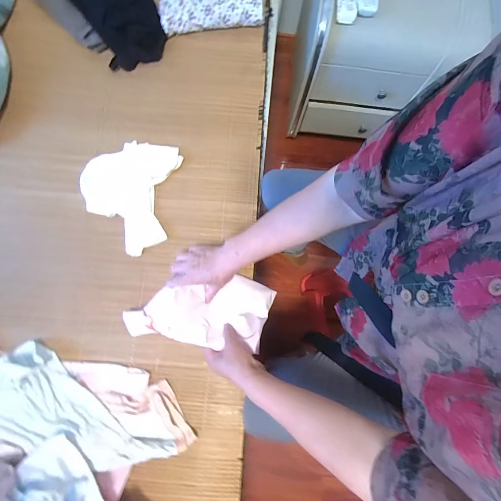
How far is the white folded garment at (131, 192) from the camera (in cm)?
61.5
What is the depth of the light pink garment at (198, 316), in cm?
54.4
